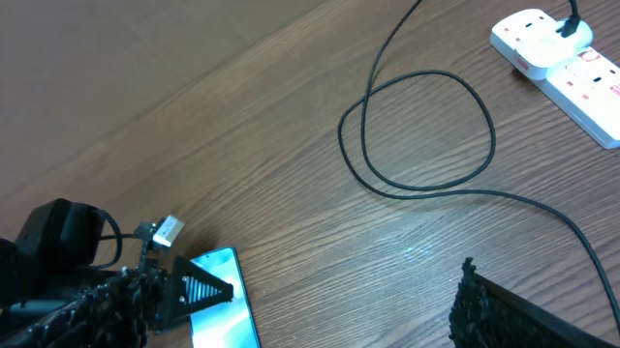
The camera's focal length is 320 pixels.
In this photo, the way the socket strip seen at (x=579, y=86) must go, left or right, to reach the phone seen at (x=223, y=323) is left.
In image terms, the vertical direction the socket strip seen at (x=579, y=86) must move to reach the phone seen at (x=223, y=323) is down.
